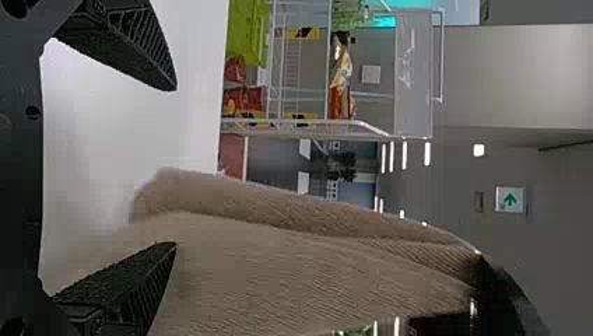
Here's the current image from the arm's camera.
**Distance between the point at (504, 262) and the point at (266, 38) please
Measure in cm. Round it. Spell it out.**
Three hundred twenty-five centimetres.

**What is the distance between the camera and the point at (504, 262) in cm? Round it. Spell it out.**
Three hundred thirteen centimetres.

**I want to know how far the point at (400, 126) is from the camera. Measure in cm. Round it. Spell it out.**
One hundred fifty-seven centimetres.

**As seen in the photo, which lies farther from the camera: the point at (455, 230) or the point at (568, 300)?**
The point at (455, 230).

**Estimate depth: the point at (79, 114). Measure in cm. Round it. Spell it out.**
Twenty-four centimetres.

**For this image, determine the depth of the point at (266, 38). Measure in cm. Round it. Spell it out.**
One hundred sixty-three centimetres.

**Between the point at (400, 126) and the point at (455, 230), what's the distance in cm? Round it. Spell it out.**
Three hundred sixty-eight centimetres.

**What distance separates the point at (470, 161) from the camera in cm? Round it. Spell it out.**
Four hundred seven centimetres.

